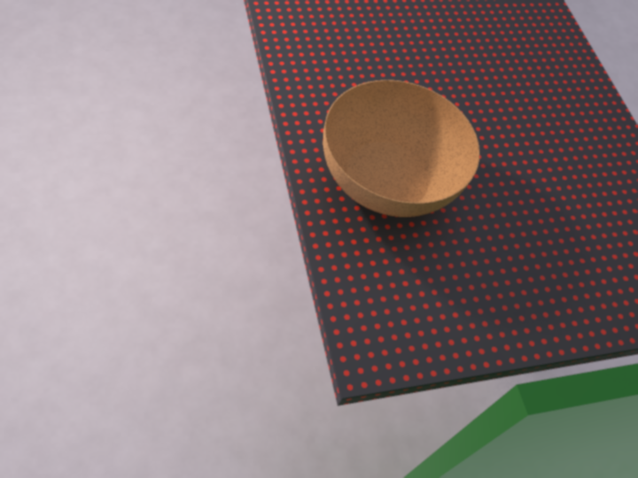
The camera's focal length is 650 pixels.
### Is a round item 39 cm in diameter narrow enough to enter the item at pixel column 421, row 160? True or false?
False

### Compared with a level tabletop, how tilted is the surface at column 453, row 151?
About 58°

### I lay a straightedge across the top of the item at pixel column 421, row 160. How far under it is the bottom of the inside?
About 10 cm

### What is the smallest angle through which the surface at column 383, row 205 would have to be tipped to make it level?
About 81°

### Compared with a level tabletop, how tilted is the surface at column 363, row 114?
About 56°

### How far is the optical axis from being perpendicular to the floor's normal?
About 57°

